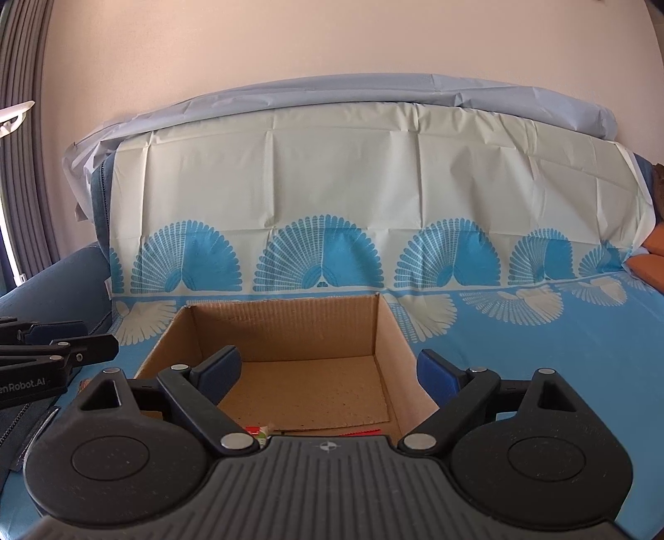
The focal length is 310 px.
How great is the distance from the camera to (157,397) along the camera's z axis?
0.260 ft

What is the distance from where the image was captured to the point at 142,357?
485 millimetres

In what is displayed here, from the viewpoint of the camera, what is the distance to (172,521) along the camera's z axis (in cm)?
3.2

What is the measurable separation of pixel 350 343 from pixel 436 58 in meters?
0.79

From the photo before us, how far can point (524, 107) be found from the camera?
2.078ft

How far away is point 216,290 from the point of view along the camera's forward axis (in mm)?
626

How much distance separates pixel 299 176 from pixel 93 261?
512mm

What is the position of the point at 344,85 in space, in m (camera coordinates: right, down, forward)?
(0.035, -0.454, 0.630)

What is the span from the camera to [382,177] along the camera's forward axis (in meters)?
0.63

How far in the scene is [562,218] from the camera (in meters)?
0.65

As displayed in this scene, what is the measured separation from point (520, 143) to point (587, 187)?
0.923 ft

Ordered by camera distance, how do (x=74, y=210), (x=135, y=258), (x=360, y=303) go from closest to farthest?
(x=360, y=303) → (x=135, y=258) → (x=74, y=210)

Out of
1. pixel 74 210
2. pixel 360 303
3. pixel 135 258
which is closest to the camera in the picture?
pixel 360 303

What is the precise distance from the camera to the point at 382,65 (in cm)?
68.1

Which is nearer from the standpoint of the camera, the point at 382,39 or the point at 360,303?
the point at 360,303

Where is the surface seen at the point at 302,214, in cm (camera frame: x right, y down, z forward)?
(-5.5, -13.3, 63.2)

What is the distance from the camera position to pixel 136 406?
6.4cm

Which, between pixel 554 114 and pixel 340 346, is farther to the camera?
pixel 554 114

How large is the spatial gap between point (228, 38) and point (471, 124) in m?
0.68

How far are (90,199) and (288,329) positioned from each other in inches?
25.61

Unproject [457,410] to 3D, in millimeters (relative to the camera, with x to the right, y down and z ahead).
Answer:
(32, 33, 69)

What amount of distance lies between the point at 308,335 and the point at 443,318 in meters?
0.28

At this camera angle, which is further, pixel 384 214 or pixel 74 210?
pixel 74 210
